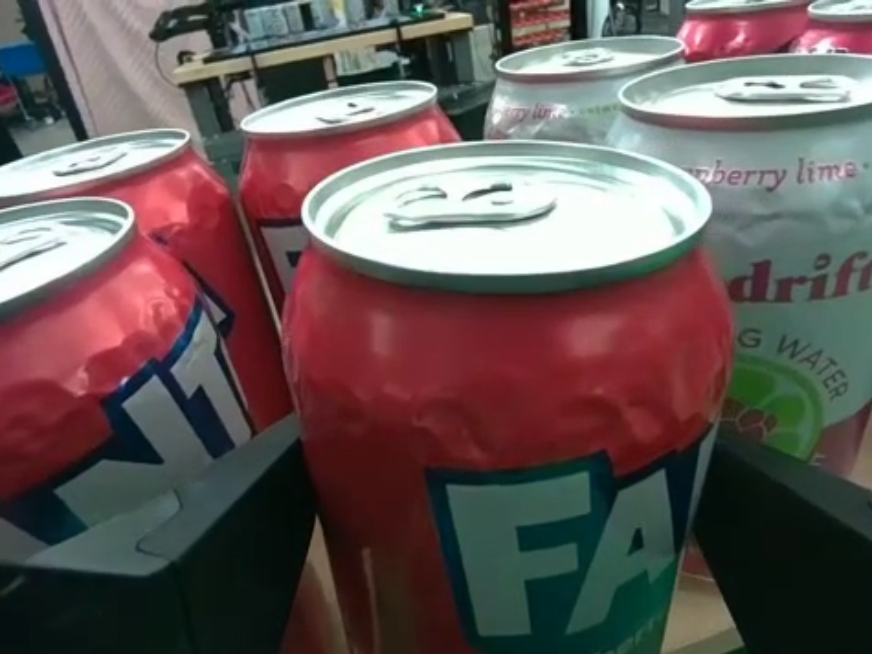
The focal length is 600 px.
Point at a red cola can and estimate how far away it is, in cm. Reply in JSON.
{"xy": [507, 338], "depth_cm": 6.5}
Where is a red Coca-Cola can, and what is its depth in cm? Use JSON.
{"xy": [731, 28], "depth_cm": 21.8}
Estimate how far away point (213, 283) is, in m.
0.152
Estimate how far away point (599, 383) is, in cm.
6.6
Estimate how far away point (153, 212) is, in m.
0.137
